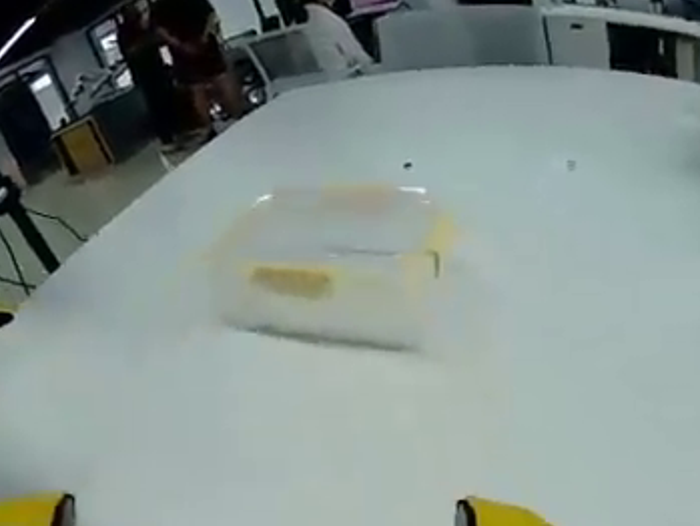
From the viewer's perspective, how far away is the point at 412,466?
0.218 meters

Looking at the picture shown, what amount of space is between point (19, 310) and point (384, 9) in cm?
290.8

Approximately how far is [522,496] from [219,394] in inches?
8.61

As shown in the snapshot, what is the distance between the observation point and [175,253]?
19.10 inches

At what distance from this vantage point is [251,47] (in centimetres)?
206.6

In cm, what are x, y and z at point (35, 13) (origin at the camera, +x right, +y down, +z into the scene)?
(-355.0, -321.9, 339.1)

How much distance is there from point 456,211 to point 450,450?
0.261 m

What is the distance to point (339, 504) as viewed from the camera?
0.676ft

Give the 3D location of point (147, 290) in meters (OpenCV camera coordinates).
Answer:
(-0.225, 0.029, 0.433)

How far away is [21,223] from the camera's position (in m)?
0.703

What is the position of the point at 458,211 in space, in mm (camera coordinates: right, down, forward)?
(112, -53, 423)

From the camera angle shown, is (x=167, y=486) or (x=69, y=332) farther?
(x=69, y=332)

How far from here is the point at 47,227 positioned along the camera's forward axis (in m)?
3.092

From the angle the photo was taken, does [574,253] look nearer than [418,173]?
Yes

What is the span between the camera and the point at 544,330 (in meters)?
0.277

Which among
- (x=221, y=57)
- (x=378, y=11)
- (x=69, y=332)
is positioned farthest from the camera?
(x=221, y=57)

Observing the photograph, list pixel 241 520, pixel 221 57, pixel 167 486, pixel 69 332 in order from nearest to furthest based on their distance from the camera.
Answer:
pixel 241 520 → pixel 167 486 → pixel 69 332 → pixel 221 57

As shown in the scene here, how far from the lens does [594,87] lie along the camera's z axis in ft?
2.328

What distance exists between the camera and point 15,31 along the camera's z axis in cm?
345.3

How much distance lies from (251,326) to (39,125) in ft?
19.510

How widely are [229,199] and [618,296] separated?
497 millimetres

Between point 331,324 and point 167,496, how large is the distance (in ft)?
0.573
